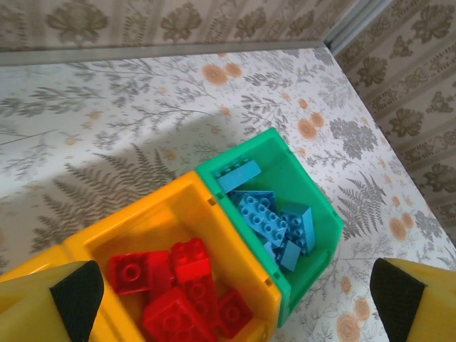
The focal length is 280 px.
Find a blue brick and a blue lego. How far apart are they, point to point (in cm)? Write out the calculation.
Blue brick: at (292, 251), depth ≈ 32.4 cm
Blue lego: at (261, 220), depth ≈ 30.9 cm
Difference across the image ≈ 5.4 cm
Depth difference = 32.4 - 30.9 = 1.5 cm
Total distance = sqrt(difference across the image^2 + depth difference^2) = sqrt(5.4^2 + 1.5^2) = 5.6 cm
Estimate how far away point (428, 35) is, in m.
0.538
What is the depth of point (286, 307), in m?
0.266
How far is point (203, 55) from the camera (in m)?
0.437
